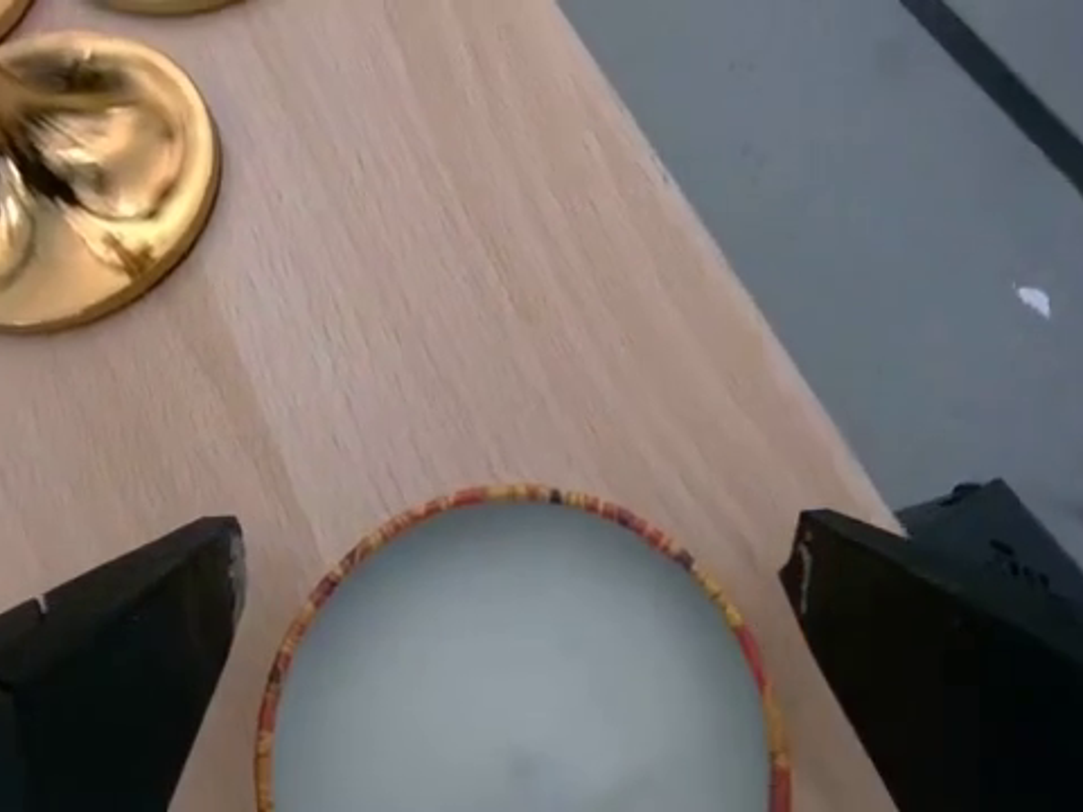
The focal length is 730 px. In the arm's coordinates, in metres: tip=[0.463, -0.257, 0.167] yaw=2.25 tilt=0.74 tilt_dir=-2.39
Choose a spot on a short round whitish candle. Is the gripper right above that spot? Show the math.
Short round whitish candle: pixel (520, 655)
Spot straight below the gripper: (514, 537)
Offset right in the picture: about 0.000 m
Offset up in the picture: about -0.018 m
Picture right, in the arm's axes = (cos(yaw), sin(yaw)) = (cos(2.25), sin(2.25)) = (-0.628, 0.778)
Picture up, in the arm's axes = (-sin(yaw), cos(yaw)) = (-0.778, -0.628)
Move = offset right * picture right + offset up * picture up = 0.000 * (-0.628, 0.778) + (-0.018) * (-0.778, -0.628) = (0.014, 0.011) m
Goal = tip + move = (0.463, -0.257) + (0.014, 0.011) = (0.477, -0.246) m
Distance to move = sqrt(0.014^2 + 0.011^2) = 0.018 m
Lined up (within 0.02 m)? 0.018 < 0.02, so yes
